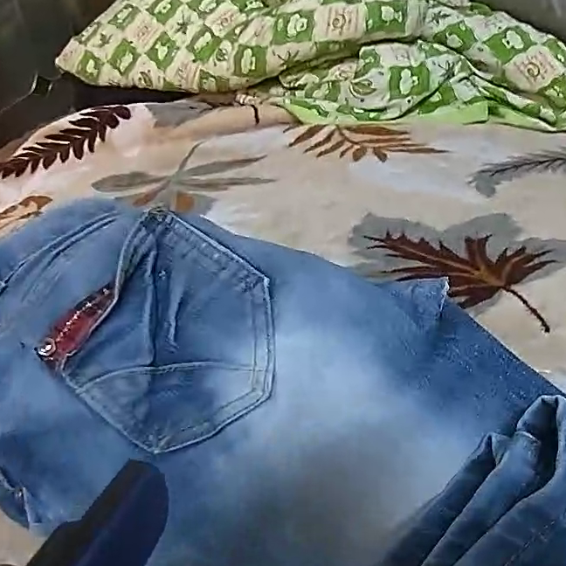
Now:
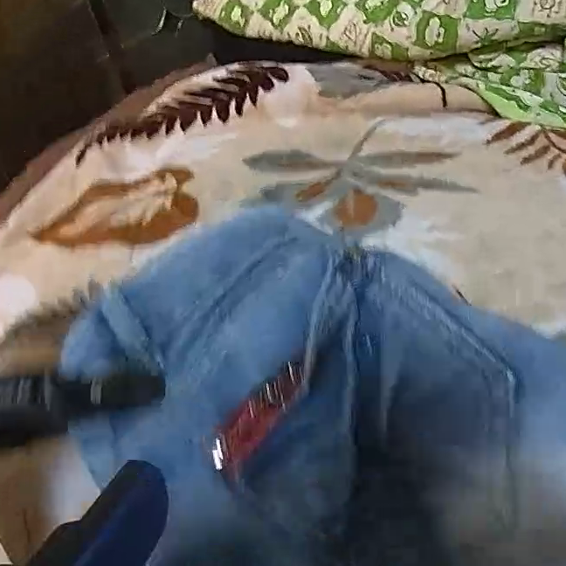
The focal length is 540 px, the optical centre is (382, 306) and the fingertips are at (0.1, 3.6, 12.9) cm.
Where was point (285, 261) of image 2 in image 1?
[110, 223]
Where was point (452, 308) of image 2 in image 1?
[224, 240]
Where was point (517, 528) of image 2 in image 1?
[277, 394]
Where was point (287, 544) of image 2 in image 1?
[101, 422]
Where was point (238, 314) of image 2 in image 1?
[68, 260]
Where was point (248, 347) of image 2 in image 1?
[74, 278]
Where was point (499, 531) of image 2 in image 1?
[262, 398]
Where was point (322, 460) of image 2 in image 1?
[128, 357]
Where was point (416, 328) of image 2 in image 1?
[196, 255]
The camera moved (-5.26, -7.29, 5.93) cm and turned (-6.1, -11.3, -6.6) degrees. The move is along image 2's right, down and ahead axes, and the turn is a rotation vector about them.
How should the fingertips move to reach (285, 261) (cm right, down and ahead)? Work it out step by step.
In image 1: (110, 223)
Lens distortion: too large to triangulate
Estimated depth ≈ 24.4 cm
Right of the camera = (x - centre x) * depth / focal length = (285 - 382) * 24.4 / 540 = -4.4 cm
Down from the camera = (y - centre y) * depth / focal length = (261 - 306) * 24.4 / 540 = -2.0 cm
Offset = (right, down, depth) - fingertips = (-4.4, -2.0, 24.4) - (0.1, 3.6, 12.9) = (-4.5, -5.6, 11.5) cm
Between the fingers? no
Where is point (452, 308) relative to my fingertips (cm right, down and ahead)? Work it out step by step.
In image 1: (224, 240)
Lens distortion: small
With the camera's turn undone = (224, 240) rotated by (6.1, 11.3, 6.6) degrees = (344, 173)
Shift in y = 173 - 308 = -135 px
Pixels from centre = 173 - 306 = -133 px
Depth = (focal length * move down - pixels from centre * move ahead) / shift = (540 * (-7.29) - (-133) * 5.93) / (-135) = (-3936.6 - (-788.69)) / (-135) = -3147.91 / (-135) = 23.3 cm
Right of the camera = (x - centre x) * depth / focal length = (452 - 382) * 23.3 / 540 = 3.0 cm
Down from the camera = (y - centre y) * depth / focal length = (308 - 306) * 23.3 / 540 = 0.1 cm
Offset = (right, down, depth) - fingertips = (3.0, 0.1, 23.3) - (0.1, 3.6, 12.9) = (2.9, -3.5, 10.4) cm
Between the fingers? no
